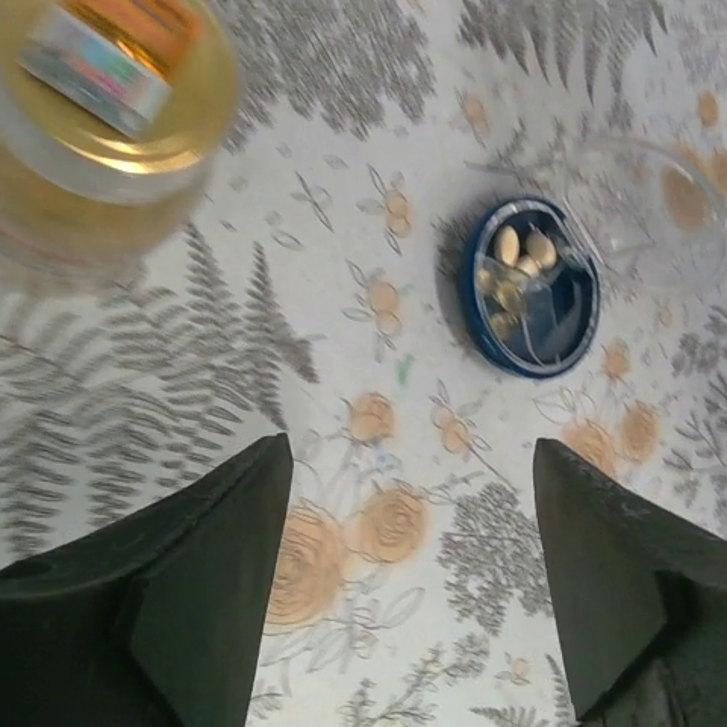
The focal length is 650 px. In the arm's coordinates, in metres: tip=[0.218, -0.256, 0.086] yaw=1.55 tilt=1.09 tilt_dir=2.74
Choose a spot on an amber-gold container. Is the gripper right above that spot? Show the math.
Amber-gold container: at (73, 196)
Where the gripper would land: (270, 445)
Offset right in the image ≈ -0.072 m
Offset up in the image ≈ 0.044 m
Image right, in the arm's axes = (cos(yaw), sin(yaw)) = (cos(1.55), sin(1.55)) = (0.021, 1.000)
Image up, in the arm's axes = (-sin(yaw), cos(yaw)) = (-1.000, 0.021)
Move = offset right × image right + offset up × image up = -0.072 × (0.021, 1.000) + 0.044 × (-1.000, 0.021) = (-0.046, -0.071) m
Goal = tip + move = (0.218, -0.256) + (-0.046, -0.071) = (0.172, -0.327) m
Length of the move = √((-0.046)² + (-0.071)²) = 0.085 m
Lined up (within 0.02 m)? 0.085 ≥ 0.02, so no
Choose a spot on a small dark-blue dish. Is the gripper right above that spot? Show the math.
Small dark-blue dish: at (536, 341)
Where the gripper would land: (270, 445)
Offset right in the image ≈ 0.110 m
Offset up in the image ≈ 0.042 m
Image right, in the arm's axes = (cos(yaw), sin(yaw)) = (cos(1.55), sin(1.55)) = (0.021, 1.000)
Image up, in the arm's axes = (-sin(yaw), cos(yaw)) = (-1.000, 0.021)
Move = offset right × image right + offset up × image up = 0.110 × (0.021, 1.000) + 0.042 × (-1.000, 0.021) = (-0.040, 0.111) m
Goal = tip + move = (0.218, -0.256) + (-0.040, 0.111) = (0.178, -0.145) m
Length of the move = √((-0.040)² + 0.111²) = 0.118 m
Lined up (within 0.02 m)? 0.118 ≥ 0.02, so no
